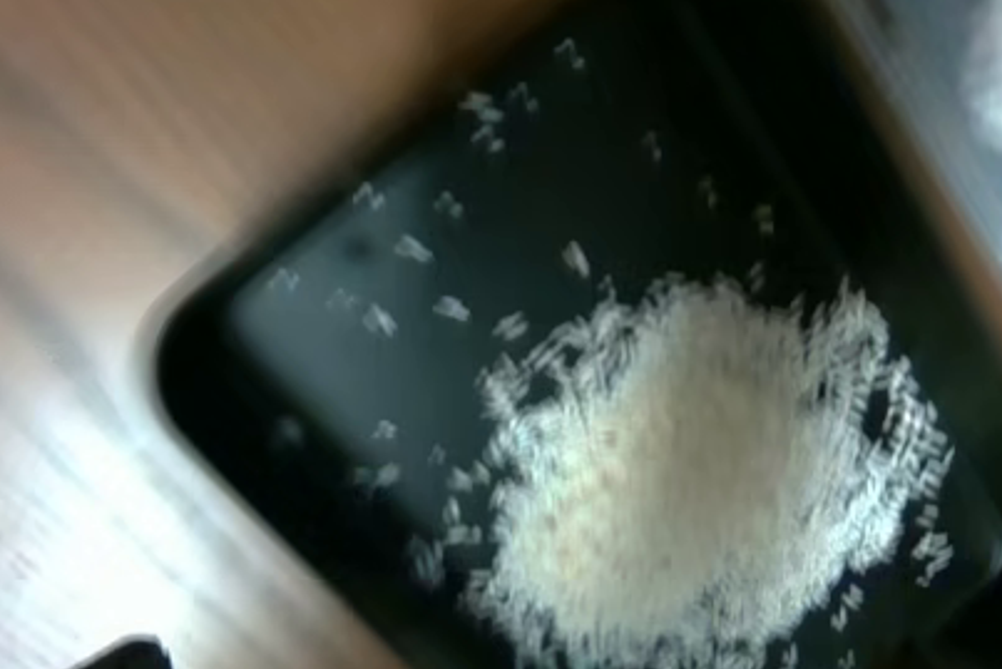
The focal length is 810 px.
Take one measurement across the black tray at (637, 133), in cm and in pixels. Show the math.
True size ≈ 21.7 cm
Opposite edges: (402, 654), (934, 252)
Size in the image = √((934 - 402)² + (654 - 252)²) = 667 px
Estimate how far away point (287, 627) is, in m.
0.260
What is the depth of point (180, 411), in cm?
23.7
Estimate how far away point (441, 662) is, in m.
0.268
